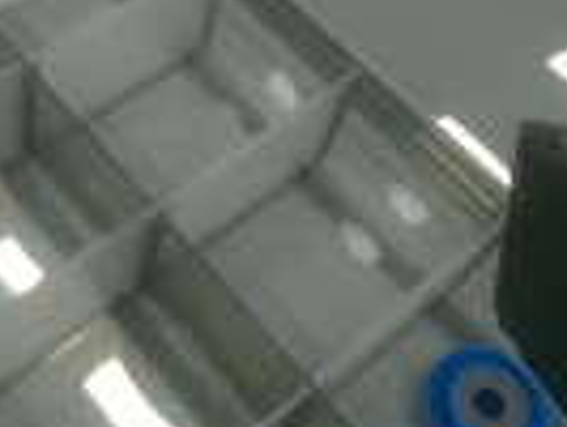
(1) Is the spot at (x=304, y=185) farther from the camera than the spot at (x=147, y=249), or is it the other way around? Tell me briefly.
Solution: I think the spot at (x=304, y=185).
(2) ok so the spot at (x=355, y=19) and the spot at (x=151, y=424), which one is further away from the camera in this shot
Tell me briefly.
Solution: I'd go with the spot at (x=355, y=19).
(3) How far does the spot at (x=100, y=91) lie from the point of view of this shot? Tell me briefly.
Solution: It's roughly 24.4 cm from the lens.
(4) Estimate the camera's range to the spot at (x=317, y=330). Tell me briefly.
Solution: Depth: 23.8 cm.
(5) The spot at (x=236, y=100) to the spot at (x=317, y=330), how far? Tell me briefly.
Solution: Best guess: 7.0 cm.
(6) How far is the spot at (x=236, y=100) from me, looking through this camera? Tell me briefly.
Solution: About 26.5 cm.
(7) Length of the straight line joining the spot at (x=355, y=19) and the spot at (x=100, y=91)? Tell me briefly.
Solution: The distance is about 8.6 cm.
